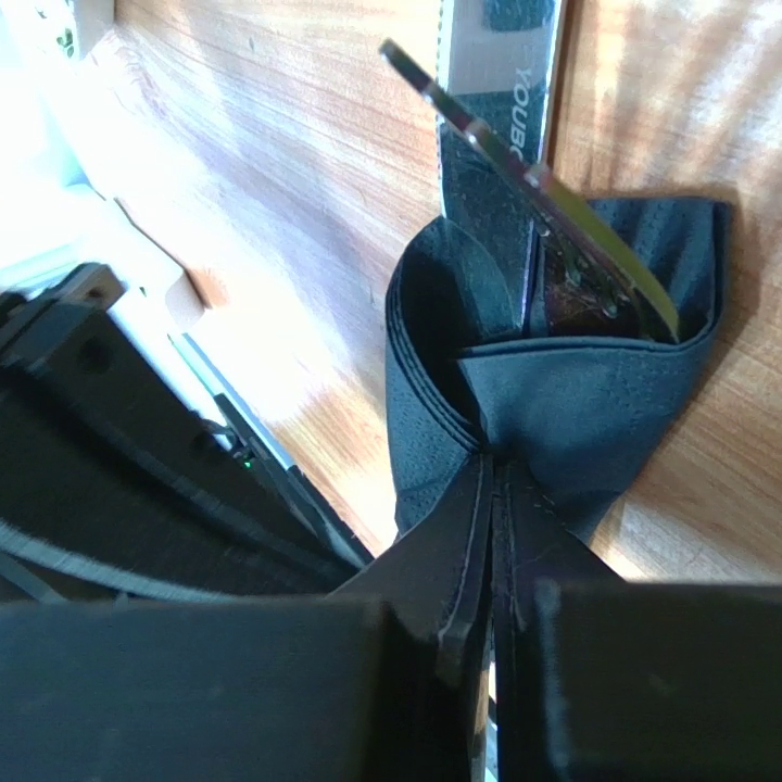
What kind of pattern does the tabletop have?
wood grain

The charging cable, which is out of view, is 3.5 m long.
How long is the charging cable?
The charging cable is 3.5 m long.

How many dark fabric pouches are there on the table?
one

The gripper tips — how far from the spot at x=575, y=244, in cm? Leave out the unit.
6.9

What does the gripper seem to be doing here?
It seems to be gripping a dark fabric pouch with items sticking out of it.

